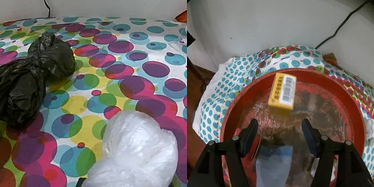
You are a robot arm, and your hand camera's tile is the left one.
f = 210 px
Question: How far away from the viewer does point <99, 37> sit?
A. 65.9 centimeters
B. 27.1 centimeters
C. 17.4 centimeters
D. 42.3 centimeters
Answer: B.

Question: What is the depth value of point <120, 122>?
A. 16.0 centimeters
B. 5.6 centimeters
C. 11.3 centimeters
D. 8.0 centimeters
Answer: C.

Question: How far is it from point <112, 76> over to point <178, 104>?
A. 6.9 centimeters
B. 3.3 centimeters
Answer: A.

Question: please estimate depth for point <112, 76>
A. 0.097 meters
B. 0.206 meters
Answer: B.

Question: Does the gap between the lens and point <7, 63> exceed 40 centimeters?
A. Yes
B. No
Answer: B.

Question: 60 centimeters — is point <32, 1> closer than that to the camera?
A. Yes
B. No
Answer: A.

